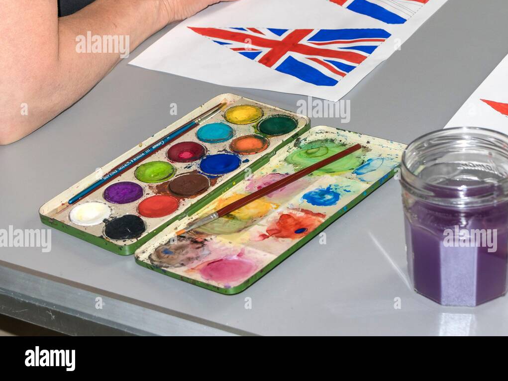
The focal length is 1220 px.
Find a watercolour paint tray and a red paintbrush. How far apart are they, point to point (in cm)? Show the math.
Watercolour paint tray: at (171, 161), depth ≈ 92.7 cm
Red paintbrush: at (268, 189), depth ≈ 89.2 cm
Gap across the image ≈ 7.8 cm
Depth gap = 92.7 - 89.2 = 3.5 cm
Distance = √(gap across the image² + depth gap²) = √(7.8² + 3.5²) = 8.5 cm
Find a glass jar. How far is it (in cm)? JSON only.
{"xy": [462, 213], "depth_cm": 77.7}
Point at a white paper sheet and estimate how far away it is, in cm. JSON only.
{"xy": [306, 25], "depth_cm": 112.3}
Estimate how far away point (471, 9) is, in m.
1.118
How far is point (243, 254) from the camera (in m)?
0.841
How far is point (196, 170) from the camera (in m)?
0.914
